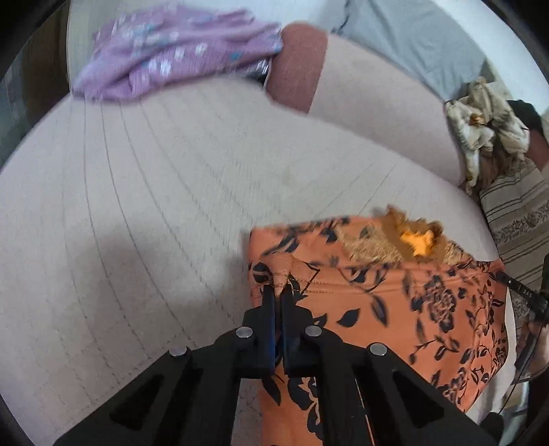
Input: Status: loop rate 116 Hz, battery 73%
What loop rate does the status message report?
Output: The loop rate is 116 Hz.
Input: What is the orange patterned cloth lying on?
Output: A pale, striped fabric surface
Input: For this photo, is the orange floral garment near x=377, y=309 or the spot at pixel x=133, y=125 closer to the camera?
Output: The nearer one is the orange floral garment near x=377, y=309.
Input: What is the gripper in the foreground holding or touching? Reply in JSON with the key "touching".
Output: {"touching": "orange cloth with a dark leaf pattern"}
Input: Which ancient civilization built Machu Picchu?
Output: The Inca
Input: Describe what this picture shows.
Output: A black gripper reaches toward a patterned cloth on a pale, fabric-covered seat or bed, with other crumpled cloths lying around it.
